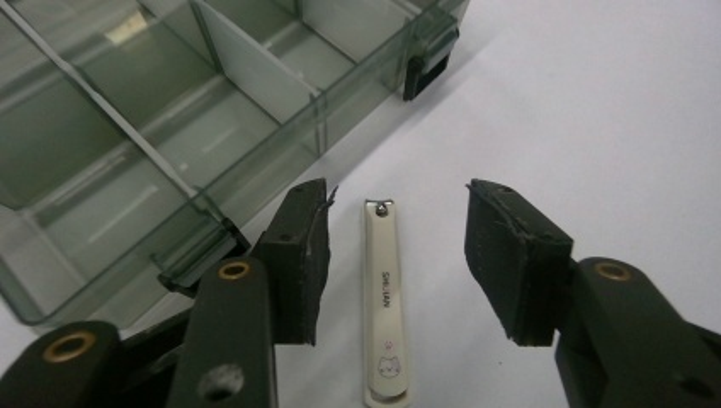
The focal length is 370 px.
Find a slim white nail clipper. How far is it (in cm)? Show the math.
Position in the image: (386, 352)
Edges: (364, 304), (402, 304)
Size in pixels = 402 - 364 = 38 px
Physical size ≈ 1.3 cm
Distance = focal length * physical size / size in pixels = 370 * 1.3 / 38 = 12.7 cm
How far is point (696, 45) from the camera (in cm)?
19.2
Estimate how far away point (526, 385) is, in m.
0.128
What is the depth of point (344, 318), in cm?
13.4
